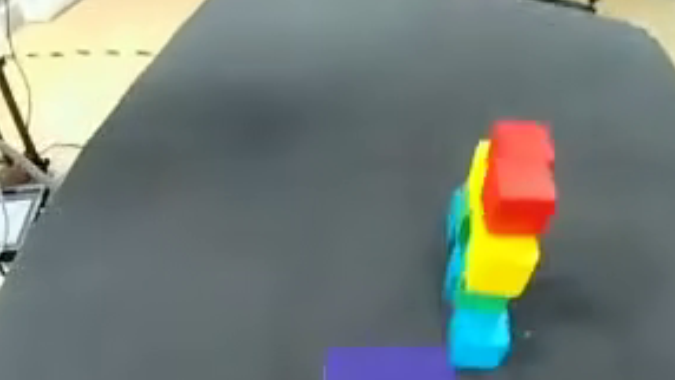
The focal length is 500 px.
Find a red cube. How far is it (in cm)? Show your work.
Location: (518, 182)
Endpoints: (519, 156), (519, 234)
Span in the image = 234 − 156 = 78 px
Actual span ≈ 4.0 cm
Depth = focal length × actual span / span in the image = 500 × 4.0 / 78 = 25.6 cm
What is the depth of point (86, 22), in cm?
207.0
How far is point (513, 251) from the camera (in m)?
0.252
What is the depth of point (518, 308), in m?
0.336
